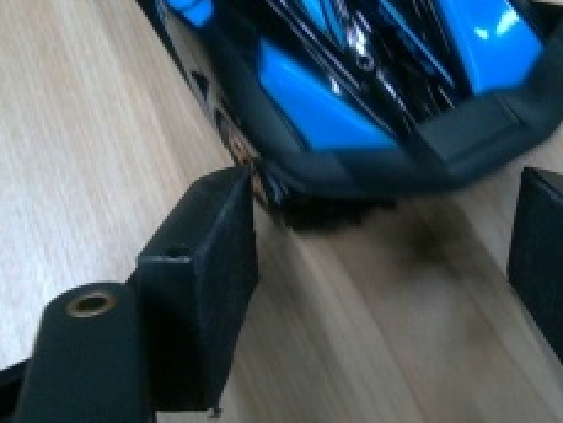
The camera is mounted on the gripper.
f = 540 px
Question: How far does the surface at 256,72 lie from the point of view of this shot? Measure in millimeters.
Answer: I'd estimate 82 millimeters.

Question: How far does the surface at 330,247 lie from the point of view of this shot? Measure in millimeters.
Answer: I'd estimate 111 millimeters.

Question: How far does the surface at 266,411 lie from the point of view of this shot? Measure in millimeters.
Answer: I'd estimate 99 millimeters.

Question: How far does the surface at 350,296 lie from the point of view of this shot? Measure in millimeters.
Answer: I'd estimate 107 millimeters.

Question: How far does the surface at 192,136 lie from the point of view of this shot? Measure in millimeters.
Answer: I'd estimate 123 millimeters.

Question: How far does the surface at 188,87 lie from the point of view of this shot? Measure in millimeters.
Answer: I'd estimate 128 millimeters.

